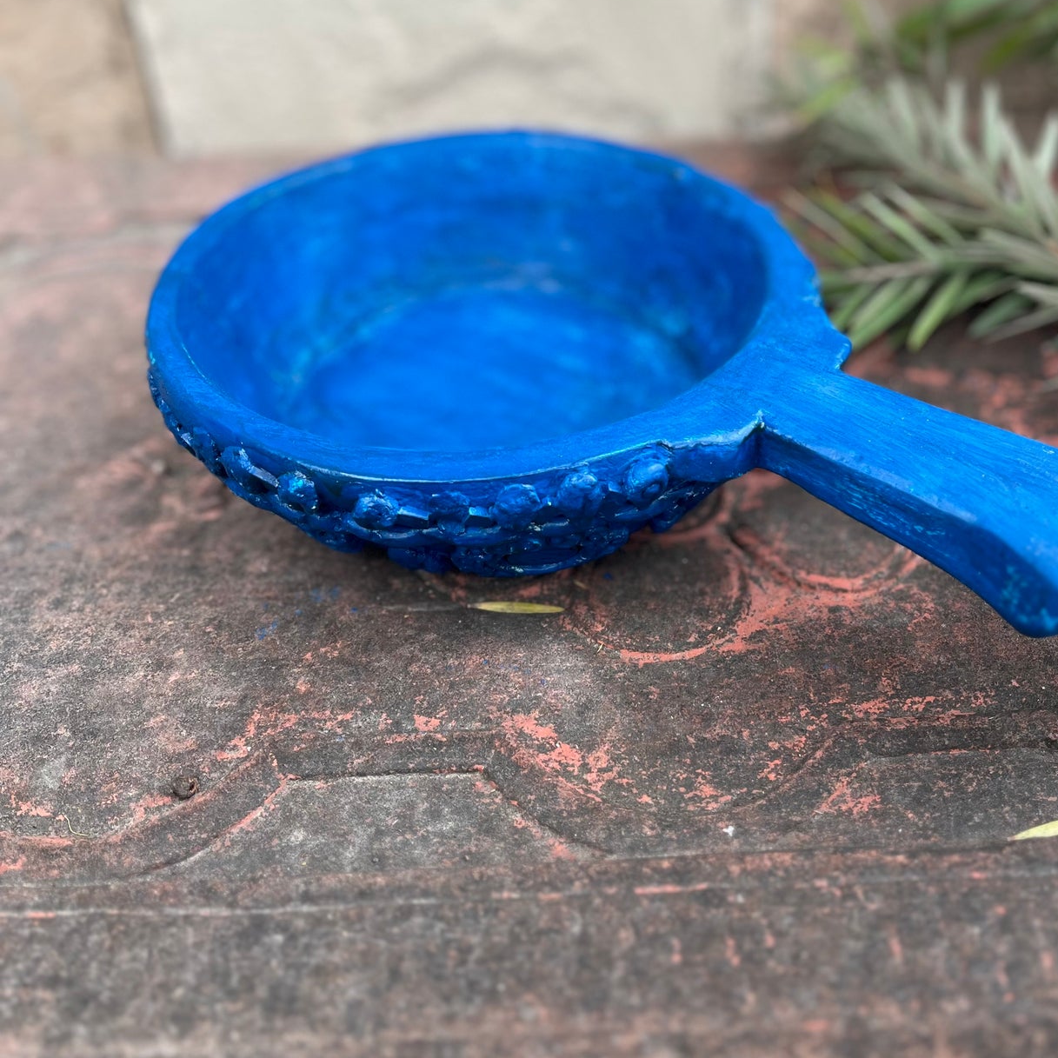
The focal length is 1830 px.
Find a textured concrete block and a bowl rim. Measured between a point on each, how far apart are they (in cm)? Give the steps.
Textured concrete block: pixel (451, 17), depth ≈ 62.8 cm
Bowl rim: pixel (659, 424), depth ≈ 37.3 cm
Gap in the image plane ≈ 14.8 cm
Depth gap = 62.8 - 37.3 = 25.5 cm
Total distance = √(gap in the image plane² + depth gap²) = √(14.8² + 25.5²) = 29.5 cm
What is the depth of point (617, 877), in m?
0.36
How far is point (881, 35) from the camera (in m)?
0.60
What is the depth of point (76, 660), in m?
0.41
